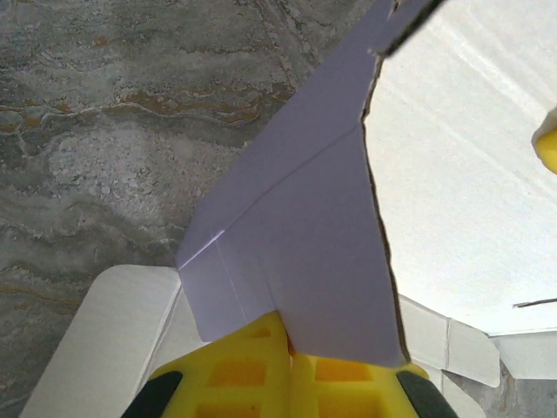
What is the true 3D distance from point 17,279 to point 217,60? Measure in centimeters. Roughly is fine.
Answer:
approximately 17 centimeters
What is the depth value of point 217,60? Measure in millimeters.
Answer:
approximately 224 millimeters
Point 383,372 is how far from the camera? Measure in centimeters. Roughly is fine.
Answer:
approximately 6 centimeters
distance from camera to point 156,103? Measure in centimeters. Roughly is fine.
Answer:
approximately 19 centimeters
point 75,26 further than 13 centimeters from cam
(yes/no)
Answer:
yes
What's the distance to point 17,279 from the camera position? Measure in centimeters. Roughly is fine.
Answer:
approximately 14 centimeters
